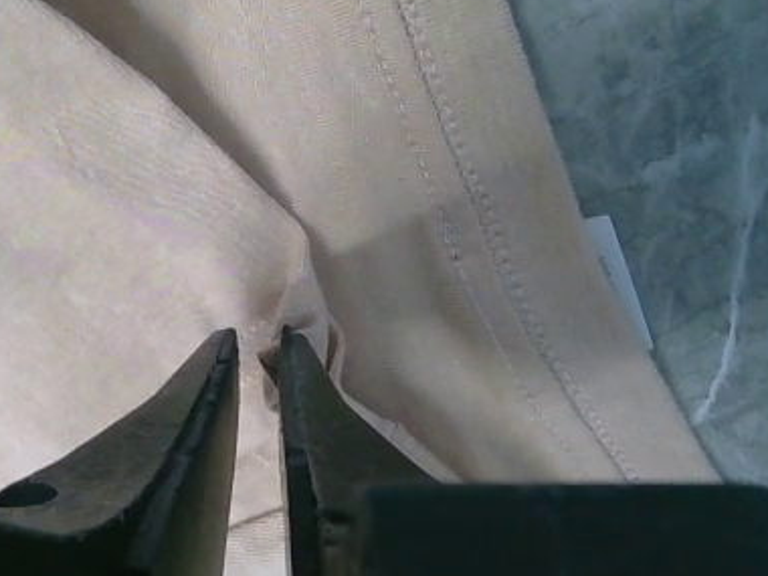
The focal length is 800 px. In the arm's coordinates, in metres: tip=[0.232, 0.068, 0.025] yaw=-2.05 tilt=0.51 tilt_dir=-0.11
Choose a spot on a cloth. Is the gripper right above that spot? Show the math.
Cloth: pixel (29, 81)
Where the gripper would land: (264, 336)
Offset right in the image ≈ -0.039 m
Offset up in the image ≈ 0.049 m
Image right, in the arm's axes = (cos(yaw), sin(yaw)) = (cos(-2.05), sin(-2.05)) = (-0.461, -0.887)
Image up, in the arm's axes = (-sin(yaw), cos(yaw)) = (0.887, -0.461)
Move = offset right × image right + offset up × image up = -0.039 × (-0.461, -0.887) + 0.049 × (0.887, -0.461) = (0.061, 0.012) m
Goal = tip + move = (0.232, 0.068) + (0.061, 0.012) = (0.293, 0.080) m
Distance to move = √(0.061² + 0.012²) = 0.062 m
Lined up (within 0.02 m)? 0.062 ≥ 0.02, so no
